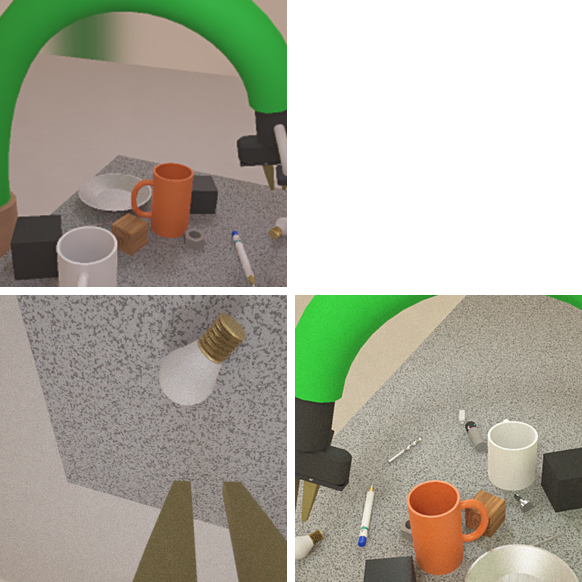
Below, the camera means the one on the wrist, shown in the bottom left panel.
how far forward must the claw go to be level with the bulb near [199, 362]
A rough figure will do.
~5 cm
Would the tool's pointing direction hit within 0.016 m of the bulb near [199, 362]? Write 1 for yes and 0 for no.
0
